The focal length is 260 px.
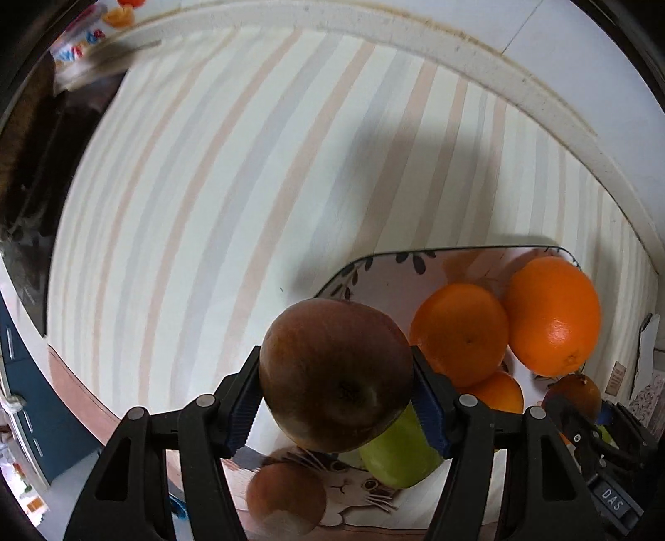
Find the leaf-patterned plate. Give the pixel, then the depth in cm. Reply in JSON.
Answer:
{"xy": [386, 279], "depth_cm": 15.2}

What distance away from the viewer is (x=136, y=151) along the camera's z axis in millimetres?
173

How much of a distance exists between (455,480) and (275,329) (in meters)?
0.079

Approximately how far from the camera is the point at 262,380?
0.091 m

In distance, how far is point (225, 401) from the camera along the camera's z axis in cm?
7.6

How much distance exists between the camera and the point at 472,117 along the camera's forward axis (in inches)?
6.77

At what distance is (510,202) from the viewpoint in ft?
0.568

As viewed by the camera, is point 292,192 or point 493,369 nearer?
point 493,369

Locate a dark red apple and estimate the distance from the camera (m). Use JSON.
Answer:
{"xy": [336, 374], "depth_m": 0.080}

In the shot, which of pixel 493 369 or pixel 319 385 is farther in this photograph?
pixel 493 369

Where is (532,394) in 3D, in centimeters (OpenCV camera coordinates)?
(18.2, 10.3, 16.4)

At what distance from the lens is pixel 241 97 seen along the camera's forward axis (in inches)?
6.79

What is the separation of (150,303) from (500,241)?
0.970 ft

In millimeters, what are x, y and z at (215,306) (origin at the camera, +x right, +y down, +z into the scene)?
(-89, 18, 175)

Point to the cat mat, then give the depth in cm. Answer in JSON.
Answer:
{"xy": [361, 495], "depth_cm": 17.6}

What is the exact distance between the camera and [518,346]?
12.6 centimetres

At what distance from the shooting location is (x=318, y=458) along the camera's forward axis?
0.580 ft

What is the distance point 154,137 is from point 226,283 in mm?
172

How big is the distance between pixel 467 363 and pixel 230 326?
15.9cm

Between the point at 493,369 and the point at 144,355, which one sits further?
the point at 144,355
